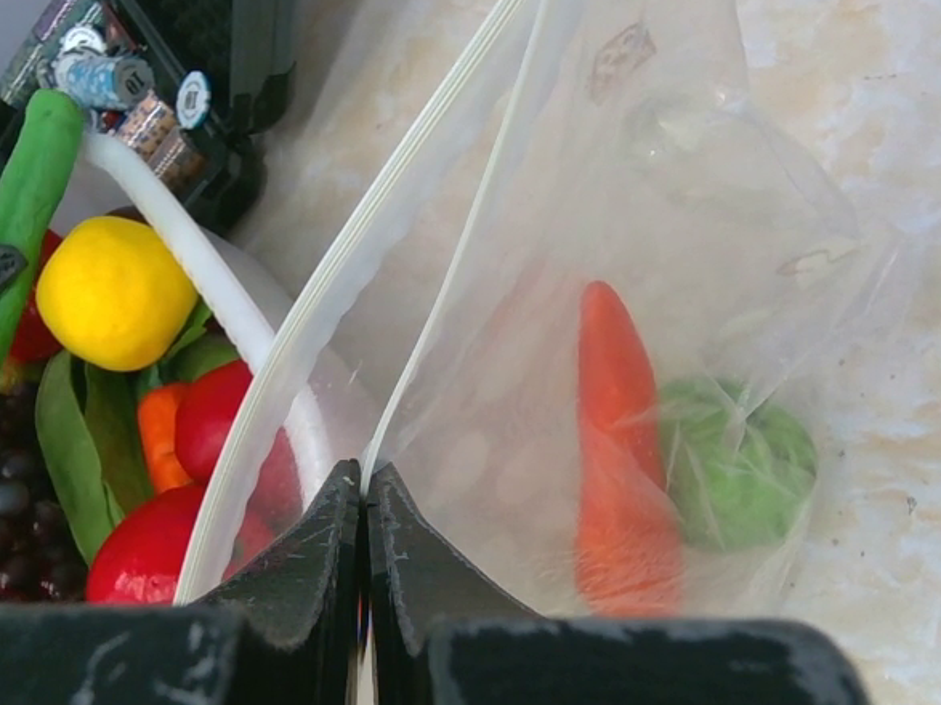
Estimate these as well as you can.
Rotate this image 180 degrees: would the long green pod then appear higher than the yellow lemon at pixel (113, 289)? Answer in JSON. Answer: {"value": "no"}
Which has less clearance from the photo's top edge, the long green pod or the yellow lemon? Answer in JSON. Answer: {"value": "the long green pod"}
